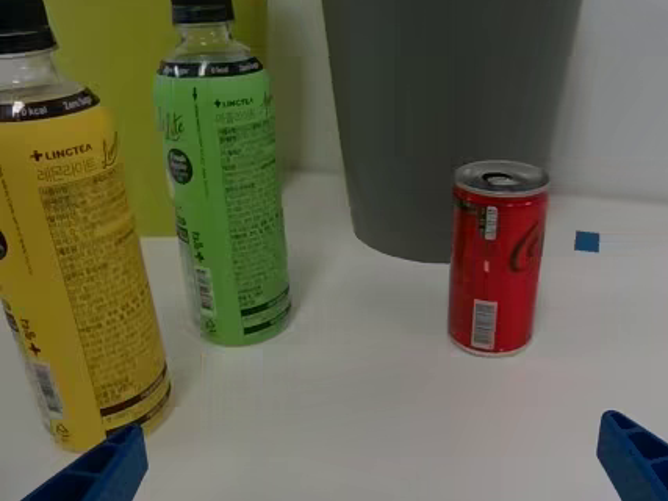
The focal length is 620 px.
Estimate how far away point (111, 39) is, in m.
0.433
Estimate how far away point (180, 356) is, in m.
0.368
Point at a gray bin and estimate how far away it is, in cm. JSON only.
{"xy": [426, 57], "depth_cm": 39.1}
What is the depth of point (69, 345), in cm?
26.6
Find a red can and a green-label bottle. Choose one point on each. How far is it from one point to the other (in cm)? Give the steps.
Red can: pixel (499, 223), depth ≈ 32.0 cm
Green-label bottle: pixel (215, 111), depth ≈ 30.9 cm
Gap across the image ≈ 15.6 cm
Depth gap = 32.0 − 30.9 = 1.1 cm
Distance = √(gap across the image² + depth gap²) = √(15.6² + 1.1²) = 15.6 cm
